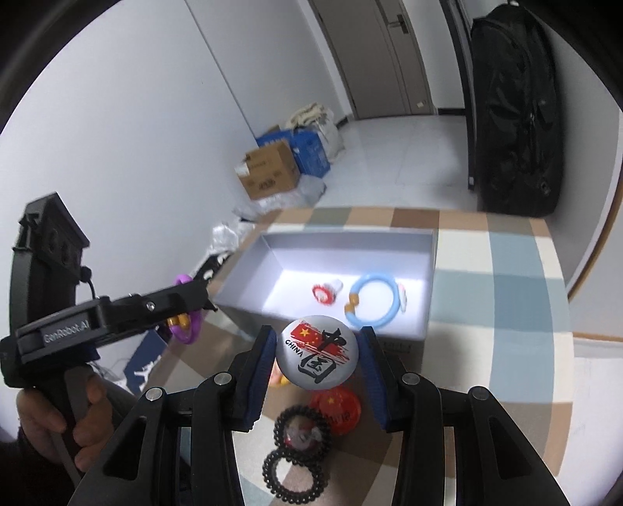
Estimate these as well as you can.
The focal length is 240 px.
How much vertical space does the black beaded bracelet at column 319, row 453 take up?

0.020 m.

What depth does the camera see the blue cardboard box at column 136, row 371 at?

0.660 m.

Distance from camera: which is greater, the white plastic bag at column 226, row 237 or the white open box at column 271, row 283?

The white plastic bag.

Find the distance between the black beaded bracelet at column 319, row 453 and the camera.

0.133 m.

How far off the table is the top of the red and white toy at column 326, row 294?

0.018 m.

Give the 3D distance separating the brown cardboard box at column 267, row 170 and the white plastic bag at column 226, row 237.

0.370 m.

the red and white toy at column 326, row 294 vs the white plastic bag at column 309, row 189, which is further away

The white plastic bag.

